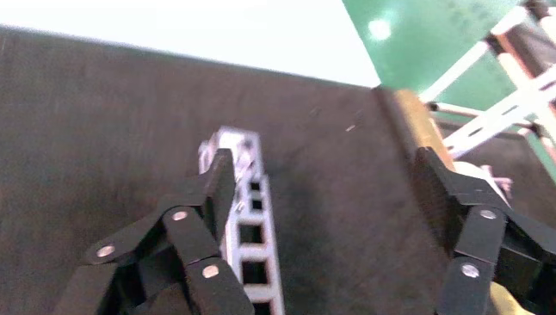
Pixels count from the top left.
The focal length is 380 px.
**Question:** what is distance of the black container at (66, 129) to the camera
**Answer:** 21.4 cm

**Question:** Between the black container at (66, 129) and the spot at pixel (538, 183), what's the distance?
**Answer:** 145.8 cm

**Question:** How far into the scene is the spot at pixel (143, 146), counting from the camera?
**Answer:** 22.9 cm

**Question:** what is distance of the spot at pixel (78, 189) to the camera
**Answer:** 20.1 cm

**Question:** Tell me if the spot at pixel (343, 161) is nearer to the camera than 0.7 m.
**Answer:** yes

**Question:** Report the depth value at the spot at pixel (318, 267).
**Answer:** 23.8 cm

